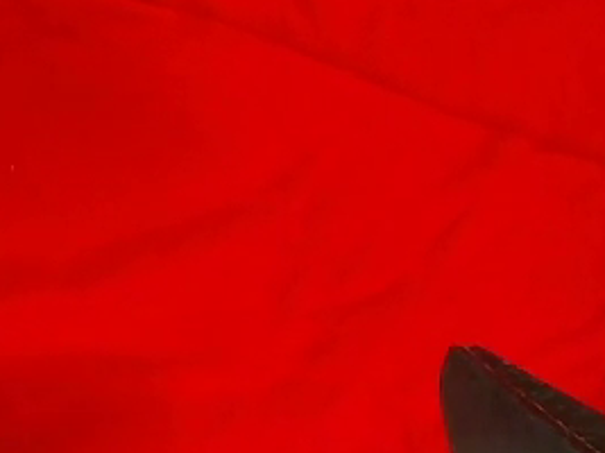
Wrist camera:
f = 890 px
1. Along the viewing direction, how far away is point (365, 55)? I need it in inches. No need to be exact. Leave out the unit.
10
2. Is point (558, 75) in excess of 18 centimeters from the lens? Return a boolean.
true
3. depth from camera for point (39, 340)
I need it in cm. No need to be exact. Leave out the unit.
21
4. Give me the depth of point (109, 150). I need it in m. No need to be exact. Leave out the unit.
0.22
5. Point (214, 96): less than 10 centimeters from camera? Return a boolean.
false
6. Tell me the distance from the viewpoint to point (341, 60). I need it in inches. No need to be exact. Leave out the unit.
10
